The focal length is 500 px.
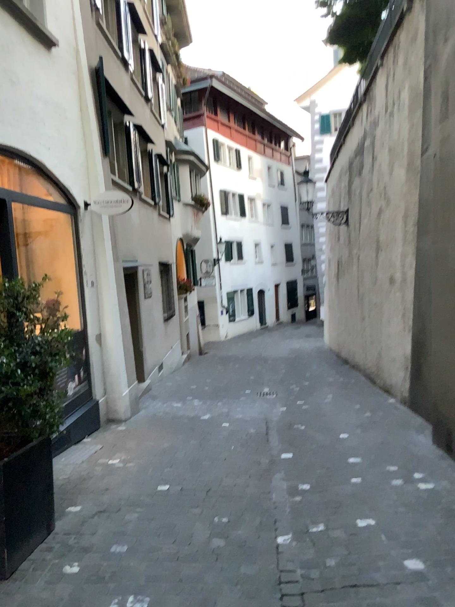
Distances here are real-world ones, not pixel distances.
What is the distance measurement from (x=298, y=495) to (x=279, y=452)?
3.42 feet

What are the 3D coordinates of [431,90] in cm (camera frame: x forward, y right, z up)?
(452, 184, 186)

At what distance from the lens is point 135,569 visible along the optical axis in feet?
8.74

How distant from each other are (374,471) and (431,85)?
3.39 metres

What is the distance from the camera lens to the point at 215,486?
3.84 metres

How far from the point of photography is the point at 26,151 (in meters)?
4.50

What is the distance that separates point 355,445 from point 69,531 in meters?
2.70

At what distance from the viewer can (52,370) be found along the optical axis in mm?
2961

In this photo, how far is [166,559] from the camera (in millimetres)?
2750

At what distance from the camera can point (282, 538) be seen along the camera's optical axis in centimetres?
294

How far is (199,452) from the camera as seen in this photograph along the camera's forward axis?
4.72 meters

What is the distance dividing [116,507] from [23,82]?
3.71 meters

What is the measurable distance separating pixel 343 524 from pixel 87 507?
1.72m

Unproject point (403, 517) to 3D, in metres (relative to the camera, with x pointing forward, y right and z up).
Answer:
(3.13, 1.10, -1.37)

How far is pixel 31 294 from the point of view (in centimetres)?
296

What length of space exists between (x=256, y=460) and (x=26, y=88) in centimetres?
395

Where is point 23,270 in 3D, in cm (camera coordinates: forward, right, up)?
(443, -179, 23)

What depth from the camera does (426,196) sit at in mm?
4727
